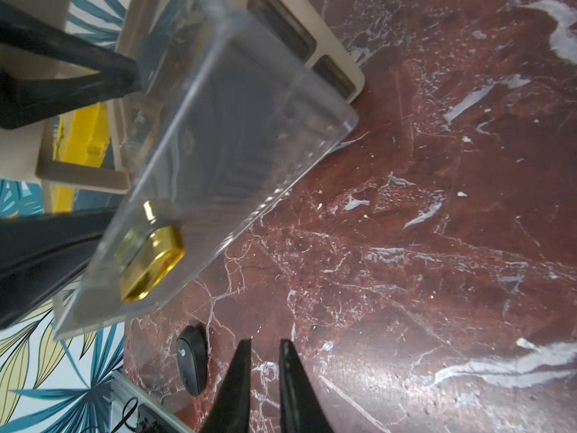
Between the gold handle seen at [151, 262] and the spot at [433, 143], what's the distance?
0.230 m.
Which sits in front relative to the camera, the spot at [295, 266] or the spot at [456, 278]?
The spot at [456, 278].
Work out whether the gold handle seen at [151, 262] or the spot at [168, 372] is the more distant one.
The spot at [168, 372].
Tell me how far into the scene the spot at [407, 332] sits, measured from the camera.
0.223 m.
What's the straight distance from the spot at [295, 266] over to the spot at [407, 332]?
0.124 m.
Determine the distance from the spot at [538, 65] to the spot at [168, 372].
0.623 m.
camera distance: the spot at [433, 143] less than the spot at [337, 280]? Reply YES or NO.
YES.
Depth reading at the spot at [538, 65]?
0.186 m.
